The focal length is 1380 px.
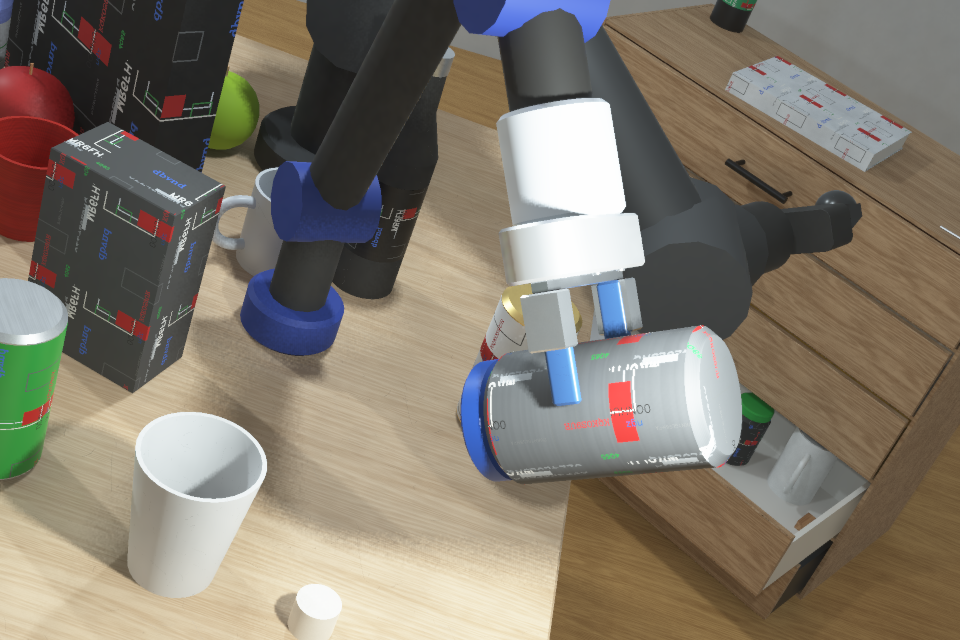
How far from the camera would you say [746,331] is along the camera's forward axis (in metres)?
2.08

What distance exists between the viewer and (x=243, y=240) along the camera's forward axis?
1184 mm

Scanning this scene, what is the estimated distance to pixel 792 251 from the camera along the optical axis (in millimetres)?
1243

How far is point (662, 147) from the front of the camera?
45.37 inches

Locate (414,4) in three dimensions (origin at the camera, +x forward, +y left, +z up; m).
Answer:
(0.908, 0.043, 0.207)

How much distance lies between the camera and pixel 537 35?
0.75m

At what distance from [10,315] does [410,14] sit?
0.32m

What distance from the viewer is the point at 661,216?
1133 mm

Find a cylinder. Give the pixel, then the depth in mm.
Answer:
(314,613), 869 mm

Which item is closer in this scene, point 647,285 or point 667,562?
point 647,285

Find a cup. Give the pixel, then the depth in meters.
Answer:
[23, 179], 1.078 meters

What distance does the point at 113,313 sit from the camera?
0.99 metres

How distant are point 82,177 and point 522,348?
342 millimetres

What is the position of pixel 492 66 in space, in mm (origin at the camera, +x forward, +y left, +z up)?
(3445, -31, 632)

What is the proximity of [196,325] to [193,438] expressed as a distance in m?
0.24

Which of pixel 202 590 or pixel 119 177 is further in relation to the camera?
pixel 119 177

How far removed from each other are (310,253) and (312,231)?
1.15 inches

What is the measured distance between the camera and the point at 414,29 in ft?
3.01

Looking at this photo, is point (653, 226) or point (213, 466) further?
point (653, 226)
